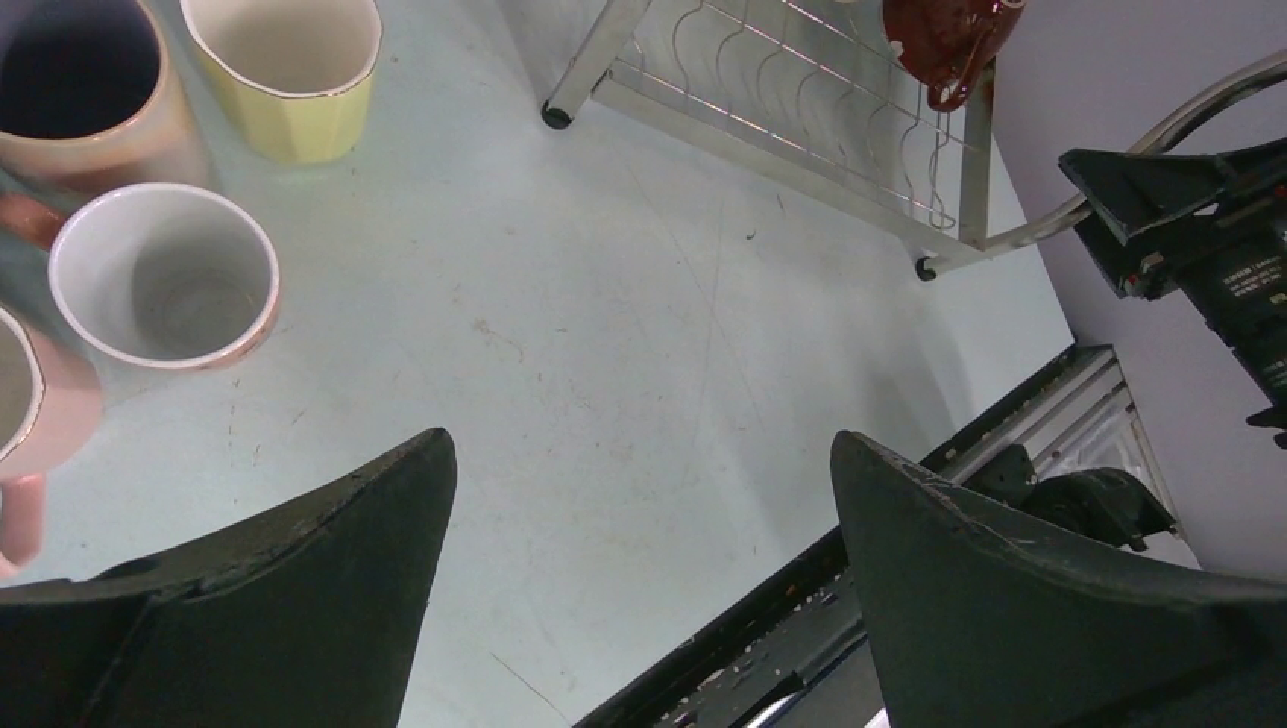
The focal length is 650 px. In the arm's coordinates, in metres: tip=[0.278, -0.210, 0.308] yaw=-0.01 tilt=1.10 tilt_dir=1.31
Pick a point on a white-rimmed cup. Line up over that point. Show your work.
White-rimmed cup: pixel (163, 257)
Going straight down, the gripper lands at: (441, 463)
Offset right in the image ≈ -0.148 m
Offset up in the image ≈ 0.104 m
Image right, in the arm's axes = (cos(yaw), sin(yaw)) = (cos(-0.01), sin(-0.01)) = (1.000, -0.010)
Image up, in the arm's axes = (-sin(yaw), cos(yaw)) = (0.010, 1.000)
Move = offset right × image right + offset up × image up = -0.148 × (1.000, -0.010) + 0.104 × (0.010, 1.000) = (-0.147, 0.105) m
Goal = tip + move = (0.278, -0.210) + (-0.147, 0.105) = (0.131, -0.105) m
Distance to move = √((-0.147)² + 0.105²) = 0.181 m
Lined up before moving (within 0.02 m)? 0.181 ≥ 0.02, so no
